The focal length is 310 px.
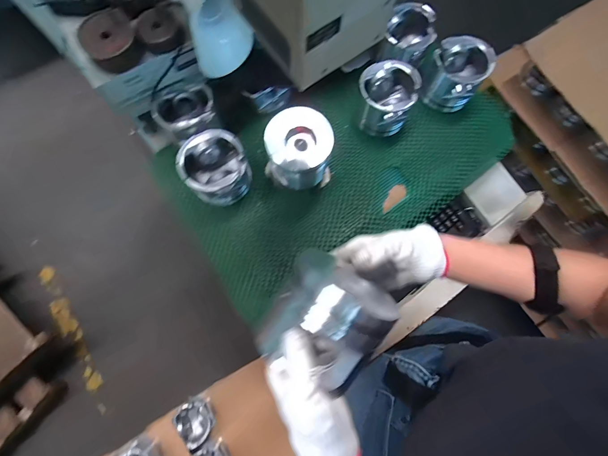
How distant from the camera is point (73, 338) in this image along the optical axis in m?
1.304

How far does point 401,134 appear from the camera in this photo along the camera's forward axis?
0.674m

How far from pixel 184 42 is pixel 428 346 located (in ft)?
2.224

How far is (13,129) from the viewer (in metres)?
1.617

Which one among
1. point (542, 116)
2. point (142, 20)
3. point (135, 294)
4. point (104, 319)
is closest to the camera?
point (142, 20)

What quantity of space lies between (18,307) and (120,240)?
1.973 ft

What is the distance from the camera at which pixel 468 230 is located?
0.717 metres

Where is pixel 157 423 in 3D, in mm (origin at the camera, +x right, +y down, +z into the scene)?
(-469, 624, 1005)

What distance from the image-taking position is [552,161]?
880mm

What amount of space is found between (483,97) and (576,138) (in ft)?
1.171

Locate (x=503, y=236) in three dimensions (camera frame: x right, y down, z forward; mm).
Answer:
(466, 20, 732)

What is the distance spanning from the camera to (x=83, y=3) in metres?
0.548

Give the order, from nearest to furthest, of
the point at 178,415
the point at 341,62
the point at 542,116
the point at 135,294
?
1. the point at 341,62
2. the point at 542,116
3. the point at 178,415
4. the point at 135,294

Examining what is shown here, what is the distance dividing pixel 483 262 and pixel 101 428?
1.785m

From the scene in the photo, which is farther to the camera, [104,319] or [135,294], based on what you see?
[135,294]

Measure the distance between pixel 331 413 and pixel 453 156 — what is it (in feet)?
1.929

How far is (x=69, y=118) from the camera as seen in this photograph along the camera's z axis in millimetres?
1760

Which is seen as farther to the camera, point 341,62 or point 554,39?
point 554,39

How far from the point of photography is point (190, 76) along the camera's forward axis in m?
0.607

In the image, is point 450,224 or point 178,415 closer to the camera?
point 450,224

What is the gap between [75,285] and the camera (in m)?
1.619

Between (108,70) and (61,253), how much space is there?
143.4 cm

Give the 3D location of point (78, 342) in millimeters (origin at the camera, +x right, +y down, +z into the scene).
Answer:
(-941, 477, 1310)
